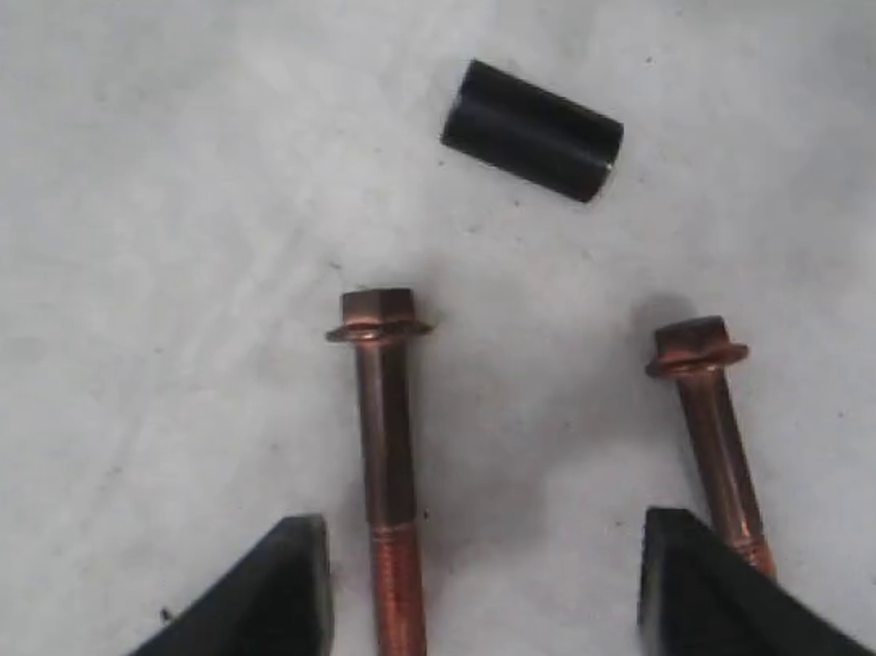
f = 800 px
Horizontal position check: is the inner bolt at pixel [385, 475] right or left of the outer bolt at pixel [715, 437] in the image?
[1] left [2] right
[1]
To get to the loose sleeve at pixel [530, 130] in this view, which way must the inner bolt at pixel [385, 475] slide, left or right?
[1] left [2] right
[2]
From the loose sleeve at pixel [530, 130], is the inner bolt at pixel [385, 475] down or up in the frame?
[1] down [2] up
[1]
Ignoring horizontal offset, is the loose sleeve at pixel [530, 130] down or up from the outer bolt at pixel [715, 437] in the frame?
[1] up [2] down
[1]
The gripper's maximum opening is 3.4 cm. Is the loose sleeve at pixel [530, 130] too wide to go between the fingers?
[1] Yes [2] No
[2]
